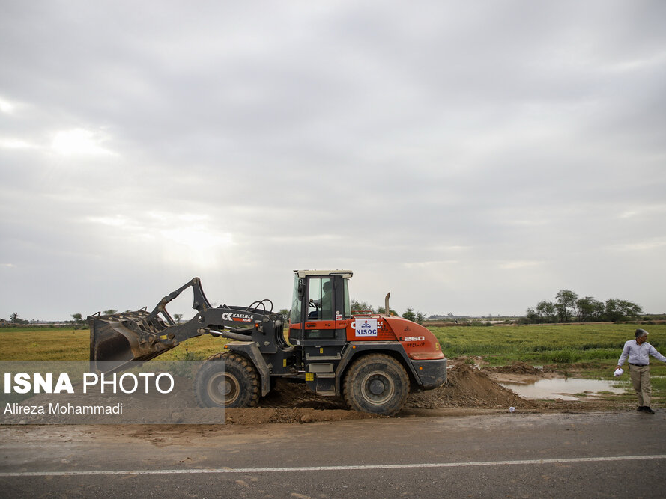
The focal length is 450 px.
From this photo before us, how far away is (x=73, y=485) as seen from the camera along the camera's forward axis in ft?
18.3

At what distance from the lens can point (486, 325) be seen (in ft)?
218

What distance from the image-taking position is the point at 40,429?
28.9ft

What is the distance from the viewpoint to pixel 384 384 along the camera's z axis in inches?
380

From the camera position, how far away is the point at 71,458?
6.65m

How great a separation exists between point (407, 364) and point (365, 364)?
36.4 inches

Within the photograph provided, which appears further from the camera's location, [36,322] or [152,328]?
[36,322]

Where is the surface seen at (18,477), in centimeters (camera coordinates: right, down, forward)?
(-406, 295, 584)

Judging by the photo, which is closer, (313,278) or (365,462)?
(365,462)

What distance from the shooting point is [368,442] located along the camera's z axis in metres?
7.35

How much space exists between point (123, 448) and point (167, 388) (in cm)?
509

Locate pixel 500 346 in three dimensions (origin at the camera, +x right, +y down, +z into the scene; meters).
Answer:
(11.12, 6.44, 29.66)

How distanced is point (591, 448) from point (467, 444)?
1831mm

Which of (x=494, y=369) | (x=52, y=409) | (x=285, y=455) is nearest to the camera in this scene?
(x=285, y=455)

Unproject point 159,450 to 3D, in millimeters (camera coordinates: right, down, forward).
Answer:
(-2724, 3180, 7101)

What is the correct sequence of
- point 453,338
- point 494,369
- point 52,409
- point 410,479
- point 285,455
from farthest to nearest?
point 453,338, point 494,369, point 52,409, point 285,455, point 410,479

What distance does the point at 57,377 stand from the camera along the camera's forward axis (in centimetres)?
1410

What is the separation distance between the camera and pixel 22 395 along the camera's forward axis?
1176 cm

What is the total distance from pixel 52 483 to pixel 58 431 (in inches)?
137

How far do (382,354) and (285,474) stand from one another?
436 centimetres

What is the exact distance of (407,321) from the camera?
10.2 metres

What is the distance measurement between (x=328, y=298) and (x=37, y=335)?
35795mm
